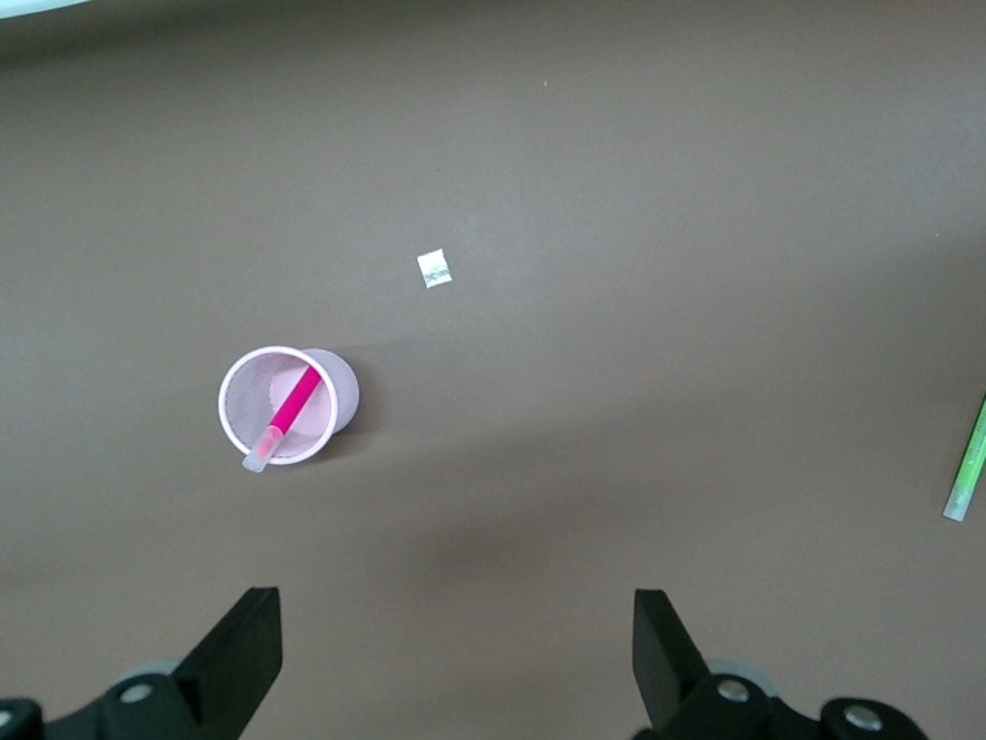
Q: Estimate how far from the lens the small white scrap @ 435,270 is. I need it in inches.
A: 21.0
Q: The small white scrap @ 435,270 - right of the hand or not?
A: No.
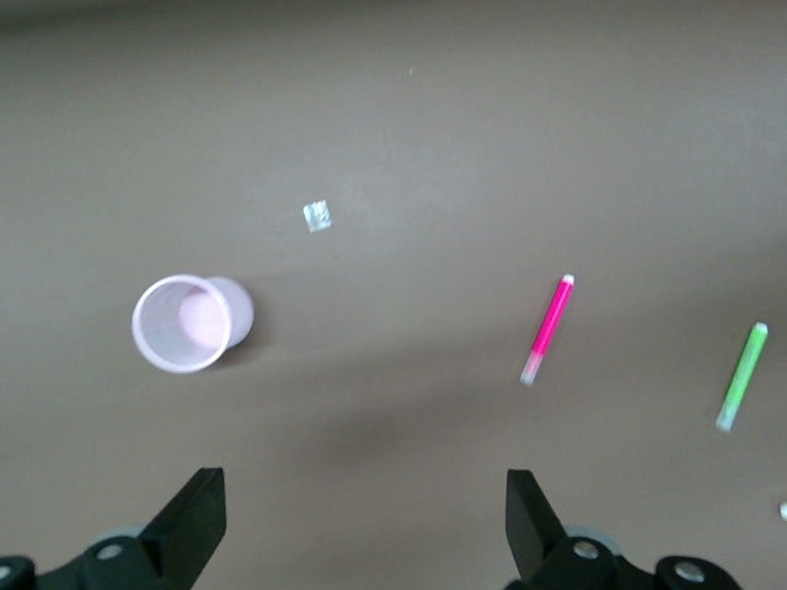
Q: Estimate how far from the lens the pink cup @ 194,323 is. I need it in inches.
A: 20.7
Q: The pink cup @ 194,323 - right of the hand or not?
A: No.
